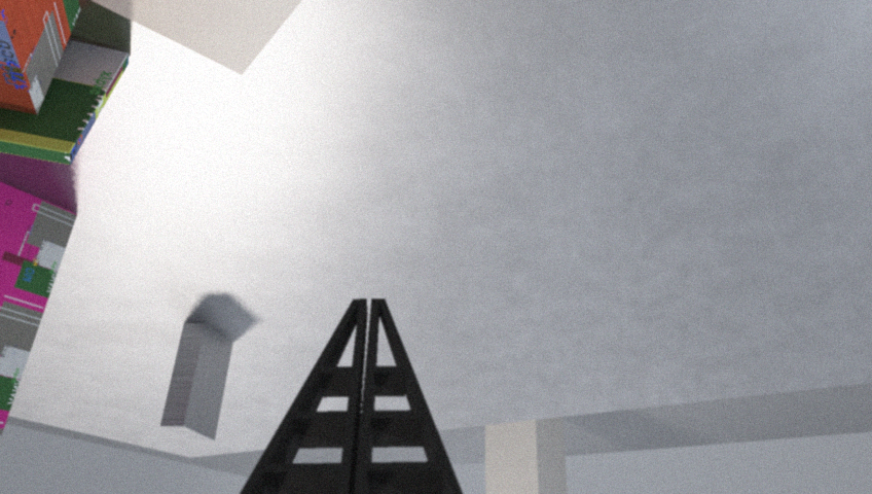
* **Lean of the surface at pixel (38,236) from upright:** 0°
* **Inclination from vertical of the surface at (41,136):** 19°
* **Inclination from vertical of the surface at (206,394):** 0°
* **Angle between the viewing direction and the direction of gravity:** 61°
